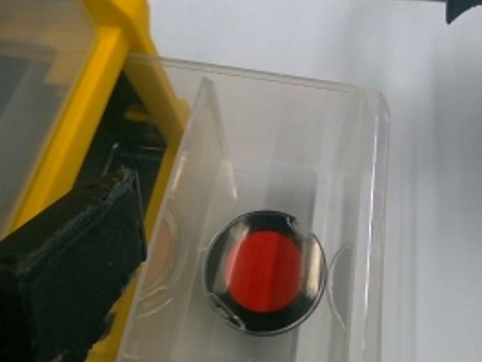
Before the grasp: does the round red-faced disc @ (x=262, y=266) fit within a 16 mm grip aperture? Return a boolean. false
Estimate depth: the round red-faced disc @ (x=262, y=266). Reply in plain English. From where the picture was taken, the round red-faced disc @ (x=262, y=266) is about 201 mm away.
